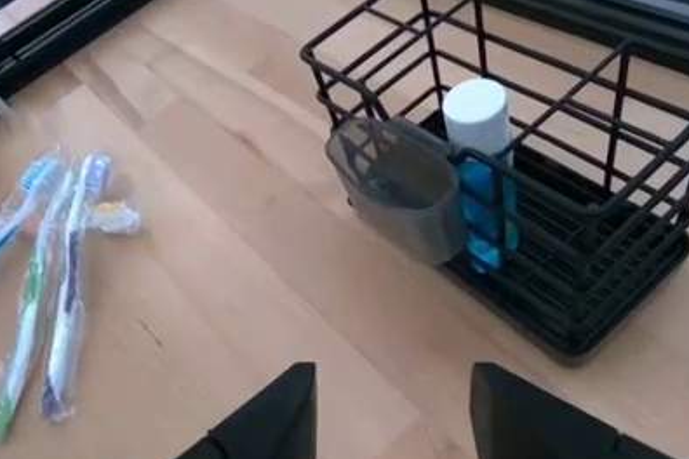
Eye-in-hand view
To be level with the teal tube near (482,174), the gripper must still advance 11.1 cm.
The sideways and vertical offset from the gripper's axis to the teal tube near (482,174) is 3.8 cm to the right and 2.3 cm up.
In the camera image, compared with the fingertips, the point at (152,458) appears lower.
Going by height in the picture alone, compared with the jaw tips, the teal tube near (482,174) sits higher.
